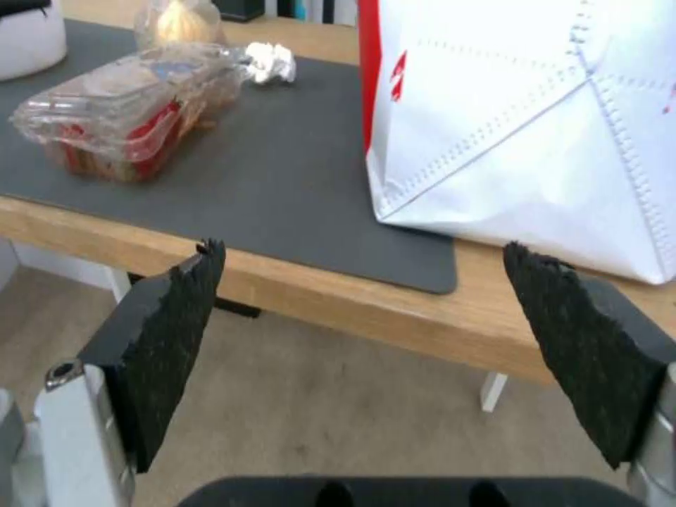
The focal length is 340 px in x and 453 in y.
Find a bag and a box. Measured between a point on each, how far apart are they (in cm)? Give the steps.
Bag: at (527, 119), depth ~ 19.7 cm
Box: at (127, 106), depth ~ 27.3 cm
Offset across the image ~ 28.0 cm
Depth offset = 27.3 - 19.7 = 7.6 cm
Total distance = sqrt(offset across the image**2 + depth offset**2) = sqrt(28.0**2 + 7.6**2) = 29.0 cm
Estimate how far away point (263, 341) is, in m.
1.107
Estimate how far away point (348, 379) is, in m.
1.040
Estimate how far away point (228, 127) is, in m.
0.352
